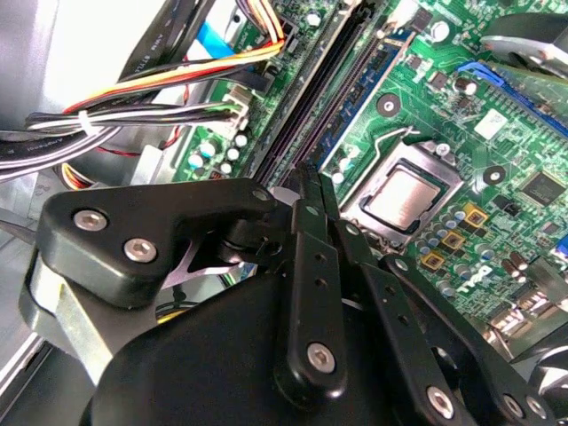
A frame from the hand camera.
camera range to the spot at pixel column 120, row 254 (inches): 2.8
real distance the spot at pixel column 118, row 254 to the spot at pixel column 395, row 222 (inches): 6.6
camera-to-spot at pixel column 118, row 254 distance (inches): 2.8
